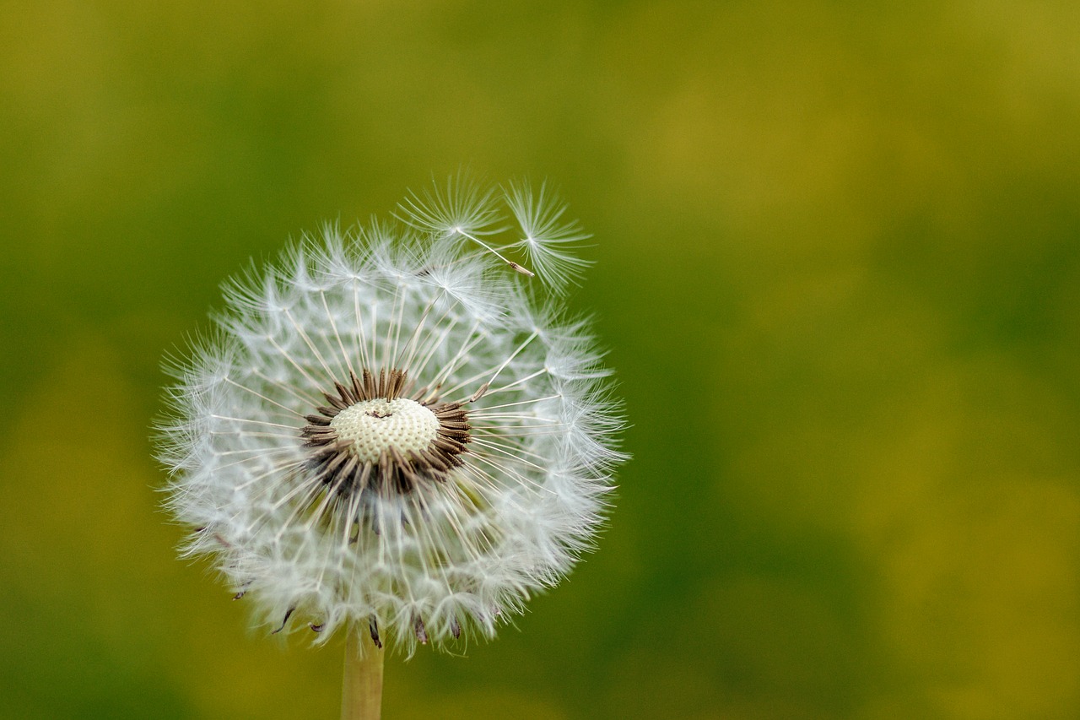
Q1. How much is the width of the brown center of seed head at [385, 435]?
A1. 0.6 in

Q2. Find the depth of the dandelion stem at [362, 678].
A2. 6.0 in

